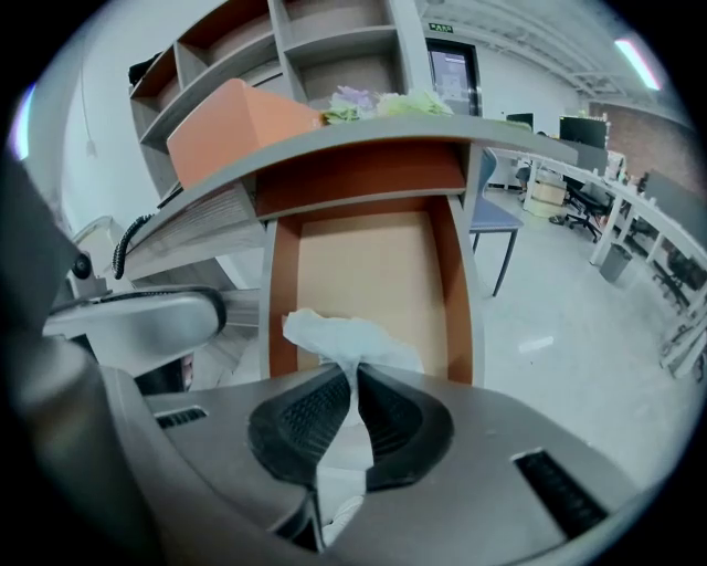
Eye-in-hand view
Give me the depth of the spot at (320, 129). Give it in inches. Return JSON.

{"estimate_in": 3.1}

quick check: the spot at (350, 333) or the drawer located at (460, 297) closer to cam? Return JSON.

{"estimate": "spot at (350, 333)"}

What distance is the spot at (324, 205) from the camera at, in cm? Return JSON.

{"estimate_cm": 15.2}

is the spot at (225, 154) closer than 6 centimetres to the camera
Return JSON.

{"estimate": false}

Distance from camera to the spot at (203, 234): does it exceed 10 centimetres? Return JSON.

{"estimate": true}

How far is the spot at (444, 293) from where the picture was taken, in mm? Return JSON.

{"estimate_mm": 174}

